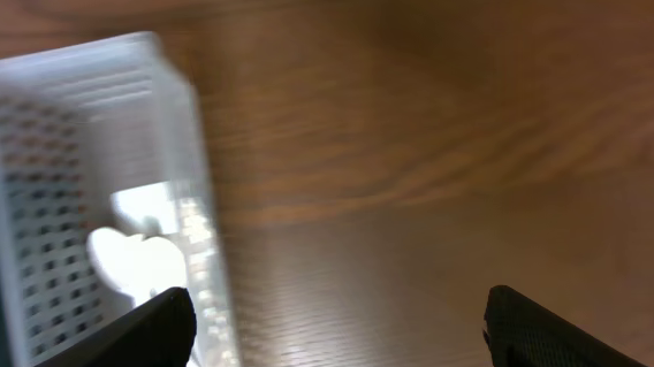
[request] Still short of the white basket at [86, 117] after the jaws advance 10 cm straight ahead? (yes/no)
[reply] yes
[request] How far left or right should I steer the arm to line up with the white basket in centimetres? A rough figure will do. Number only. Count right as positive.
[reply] -22
